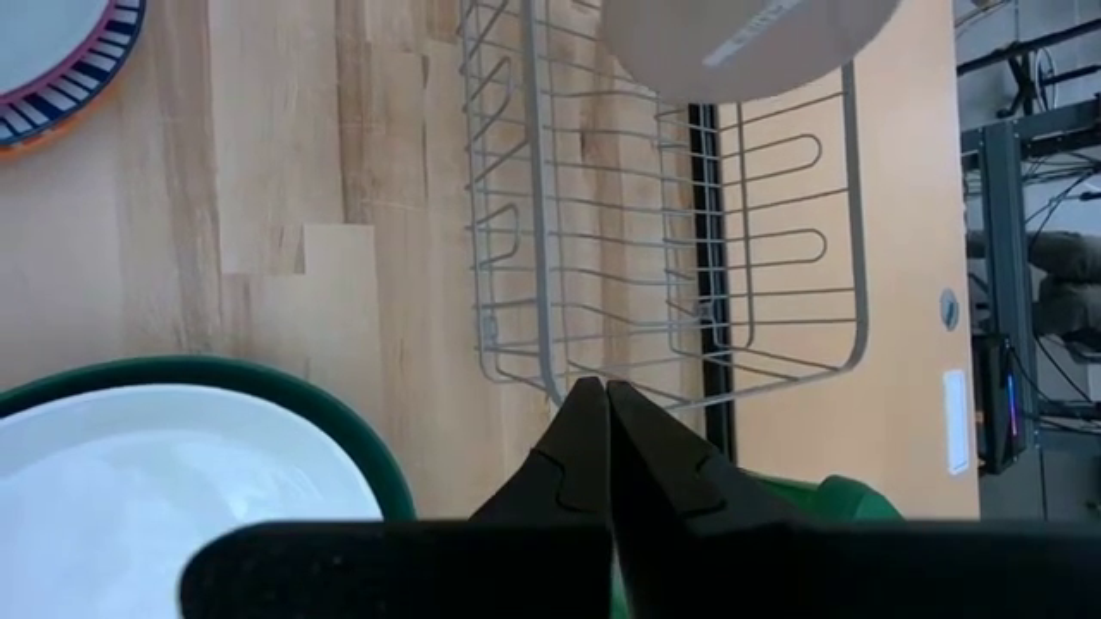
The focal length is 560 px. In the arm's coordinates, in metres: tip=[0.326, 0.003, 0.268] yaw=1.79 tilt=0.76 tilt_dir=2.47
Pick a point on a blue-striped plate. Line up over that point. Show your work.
Blue-striped plate: pixel (31, 114)
Where the gripper would land: (302, 373)
Offset right in the picture ≈ -0.122 m
Offset up in the picture ≈ 0.112 m
Picture right, in the arm's axes = (cos(yaw), sin(yaw)) = (cos(1.79), sin(1.79)) = (-0.217, 0.976)
Picture up, in the arm's axes = (-sin(yaw), cos(yaw)) = (-0.976, -0.217)
Move = offset right × picture right + offset up × picture up = -0.122 × (-0.217, 0.976) + 0.112 × (-0.976, -0.217) = (-0.083, -0.143) m
New position = tip + move = (0.326, 0.003) + (-0.083, -0.143) = (0.243, -0.140) m
Distance to move = √((-0.083)² + (-0.143)²) = 0.165 m
Lined up already (within 0.02 m)? 0.165 ≥ 0.02, so no
